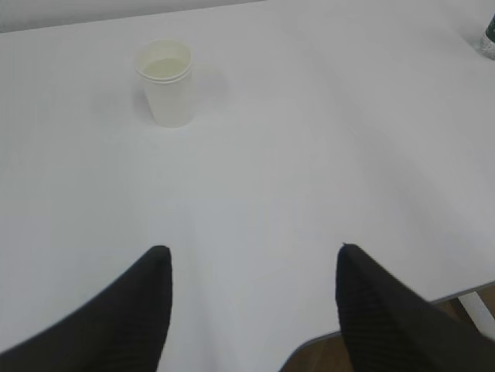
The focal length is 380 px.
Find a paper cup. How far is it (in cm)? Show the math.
Pixel: (164, 61)
Opposite edges: (162, 40), (166, 126)
Size in the image = sqrt((166 - 162)^2 + (126 - 40)^2) = 86 px
True size ≈ 10.2 cm
Distance = focal length * true size / size in the image = 380 * 10.2 / 86 = 45.1 cm
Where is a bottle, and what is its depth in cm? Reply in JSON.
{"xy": [489, 36], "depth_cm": 58.9}
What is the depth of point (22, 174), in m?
0.43
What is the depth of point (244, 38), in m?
0.62
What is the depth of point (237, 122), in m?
0.50
